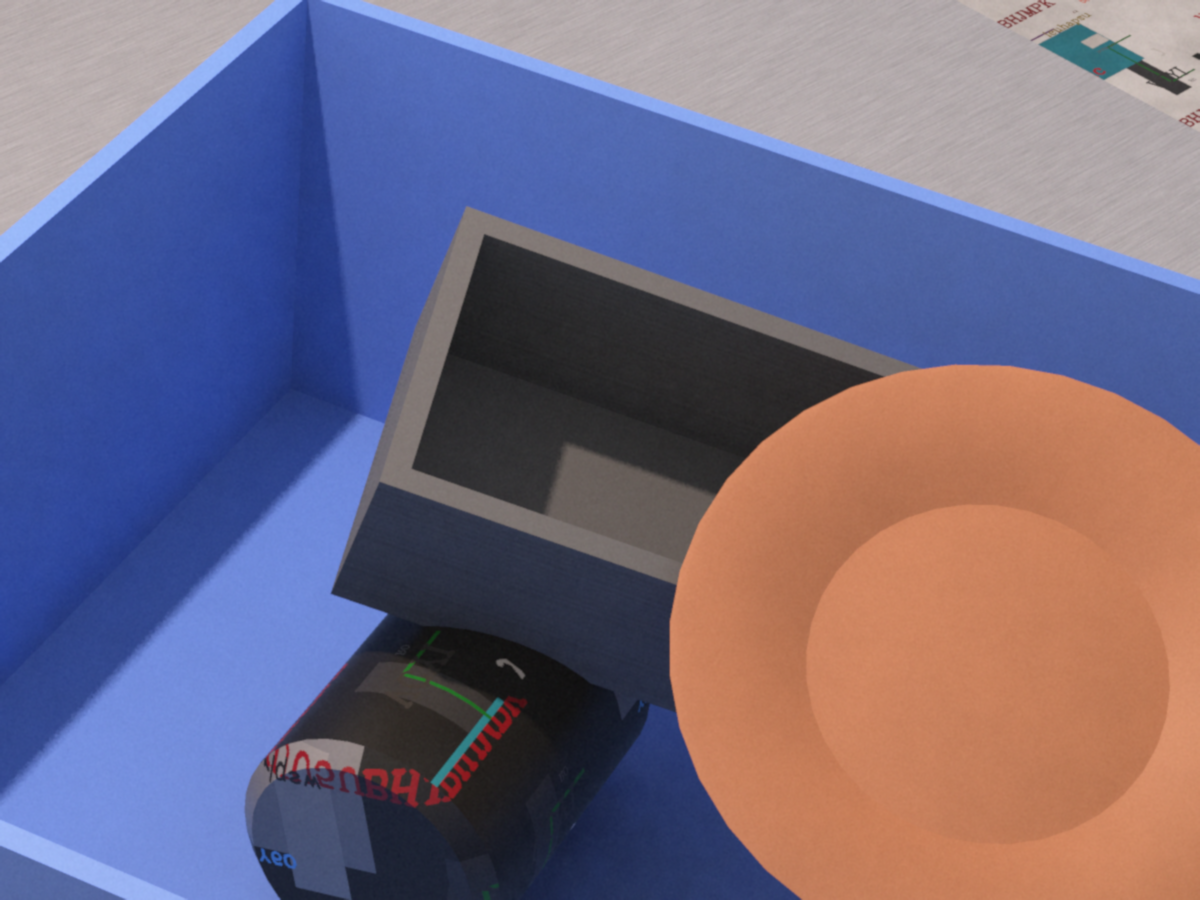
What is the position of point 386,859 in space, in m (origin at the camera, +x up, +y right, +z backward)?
(-0.120, -0.063, -1.029)

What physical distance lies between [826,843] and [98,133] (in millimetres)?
565

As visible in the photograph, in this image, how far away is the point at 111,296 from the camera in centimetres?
112.6

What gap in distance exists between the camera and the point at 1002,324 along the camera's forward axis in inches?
44.55

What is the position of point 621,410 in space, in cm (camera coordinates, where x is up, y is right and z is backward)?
(1.3, 0.7, -111.7)

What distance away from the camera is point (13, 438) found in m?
1.097

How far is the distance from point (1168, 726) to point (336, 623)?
12.34 inches

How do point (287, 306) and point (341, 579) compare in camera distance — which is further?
point (287, 306)

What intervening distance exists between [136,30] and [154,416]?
0.339m

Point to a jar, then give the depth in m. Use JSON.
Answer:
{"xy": [434, 770], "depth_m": 1.015}

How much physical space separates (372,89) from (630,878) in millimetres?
287

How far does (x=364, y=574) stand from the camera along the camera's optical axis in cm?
104.7

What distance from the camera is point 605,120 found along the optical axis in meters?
1.159

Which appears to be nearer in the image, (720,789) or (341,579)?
(720,789)

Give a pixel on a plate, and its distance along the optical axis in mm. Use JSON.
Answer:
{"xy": [953, 644], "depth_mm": 1012}

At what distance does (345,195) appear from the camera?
1.226 meters

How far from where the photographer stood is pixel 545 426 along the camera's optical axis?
110.9cm

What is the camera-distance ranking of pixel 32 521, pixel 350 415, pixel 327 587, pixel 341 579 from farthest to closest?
pixel 350 415 → pixel 327 587 → pixel 32 521 → pixel 341 579

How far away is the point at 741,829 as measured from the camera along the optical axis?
3.193ft
